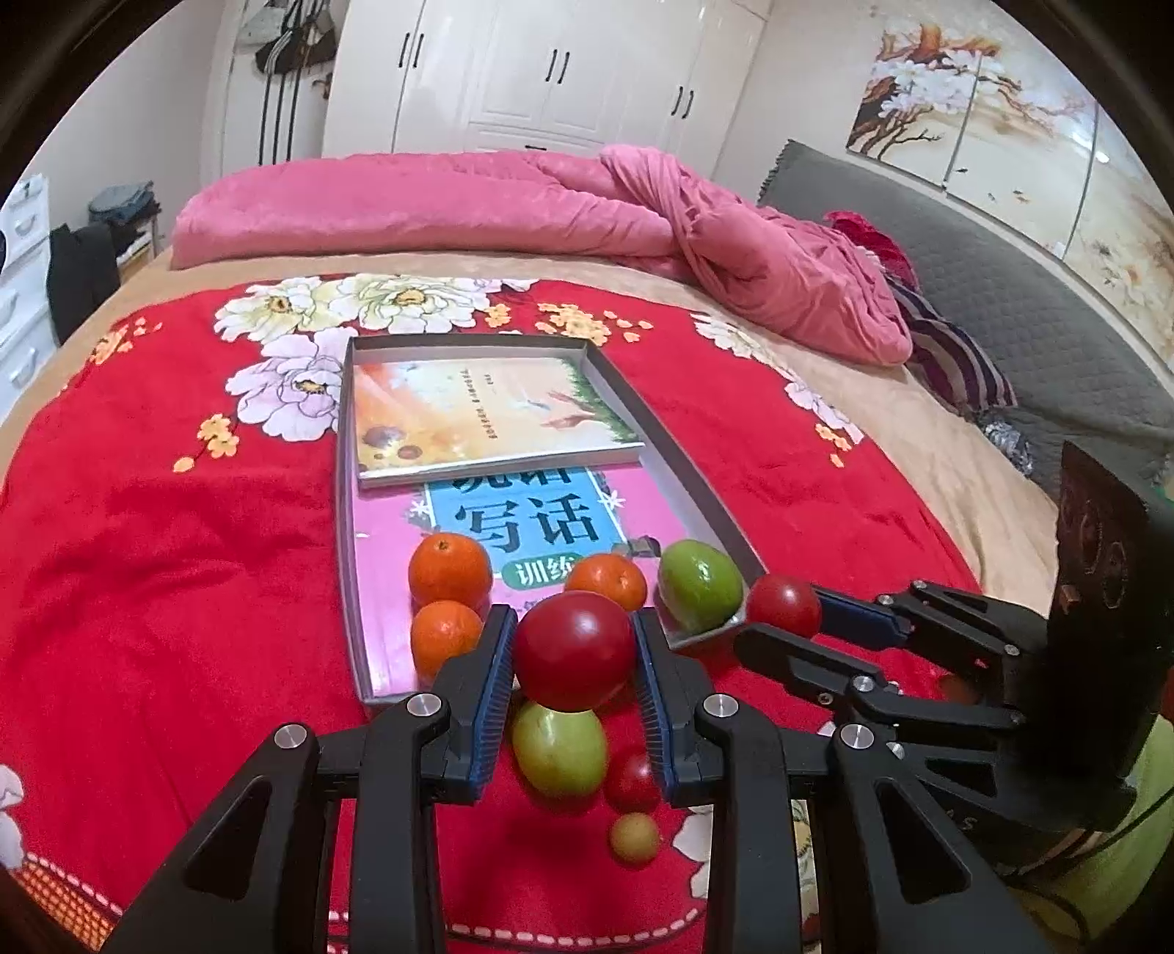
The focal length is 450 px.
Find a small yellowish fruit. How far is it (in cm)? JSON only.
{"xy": [635, 839], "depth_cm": 15.3}
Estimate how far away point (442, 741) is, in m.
0.072
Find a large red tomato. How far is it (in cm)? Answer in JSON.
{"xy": [574, 654], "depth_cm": 10.1}
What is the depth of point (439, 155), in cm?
86.5
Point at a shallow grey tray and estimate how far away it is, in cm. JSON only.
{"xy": [678, 460], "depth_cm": 31.8}
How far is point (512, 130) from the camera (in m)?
1.868
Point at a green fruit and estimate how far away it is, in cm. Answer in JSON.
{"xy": [701, 596], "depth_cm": 22.0}
